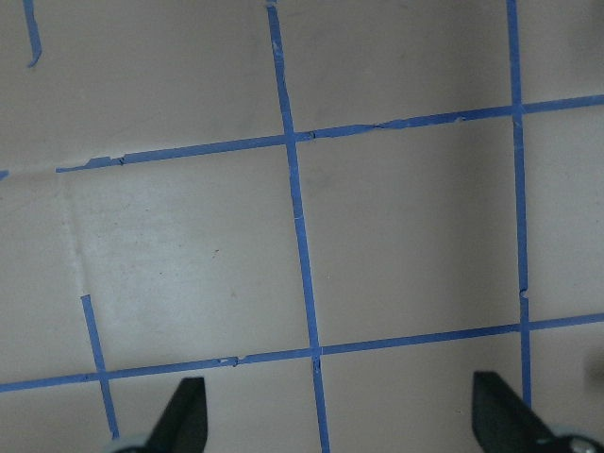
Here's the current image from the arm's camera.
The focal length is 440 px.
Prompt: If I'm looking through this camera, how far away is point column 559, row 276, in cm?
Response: It's about 48.5cm away.

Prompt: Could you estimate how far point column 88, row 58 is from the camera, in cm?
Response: Looks like 44.5cm.

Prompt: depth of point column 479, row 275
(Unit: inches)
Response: It's about 19.1in away.

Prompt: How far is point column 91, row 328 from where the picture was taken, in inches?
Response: 19.5in or so.

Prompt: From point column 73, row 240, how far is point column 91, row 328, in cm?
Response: ~10.3cm

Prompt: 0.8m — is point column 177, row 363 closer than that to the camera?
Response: yes

